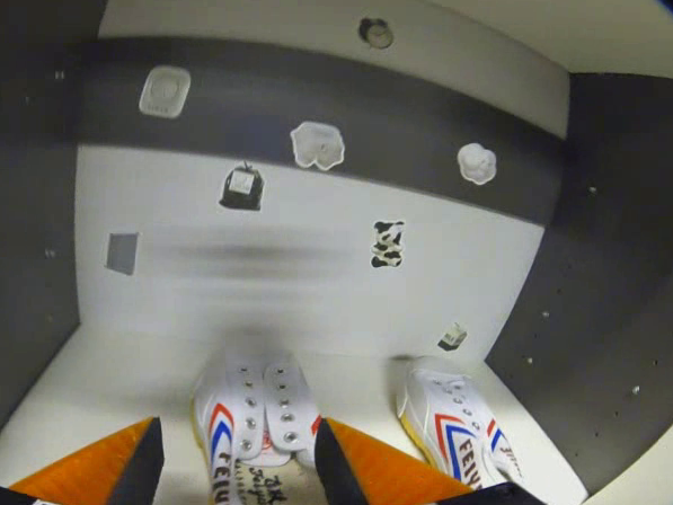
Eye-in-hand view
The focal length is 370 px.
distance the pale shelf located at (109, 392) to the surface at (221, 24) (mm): 329
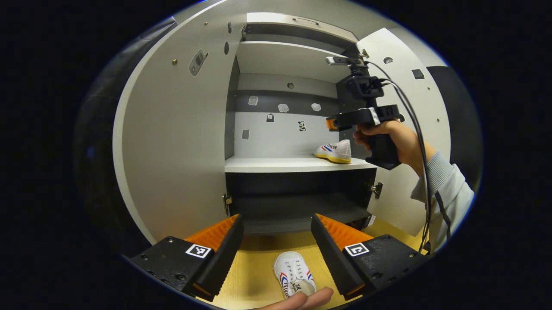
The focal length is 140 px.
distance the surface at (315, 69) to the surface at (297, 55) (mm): 119
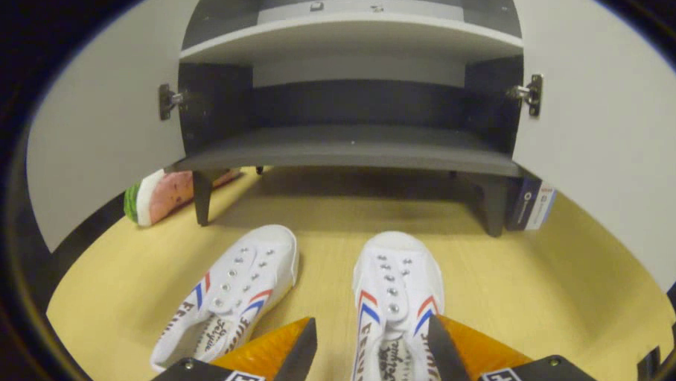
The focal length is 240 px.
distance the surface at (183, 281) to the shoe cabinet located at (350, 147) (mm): 277
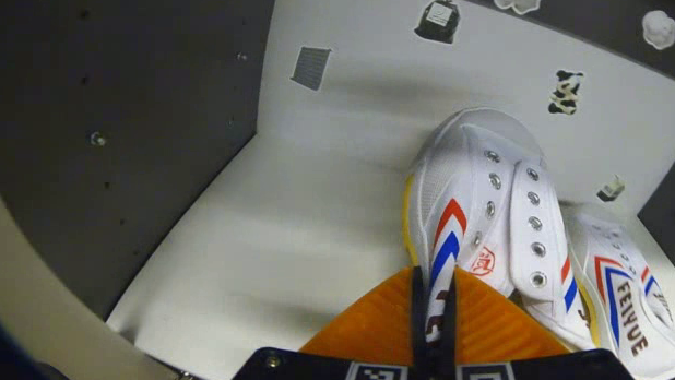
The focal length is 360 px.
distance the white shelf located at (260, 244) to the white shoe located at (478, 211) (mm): 155
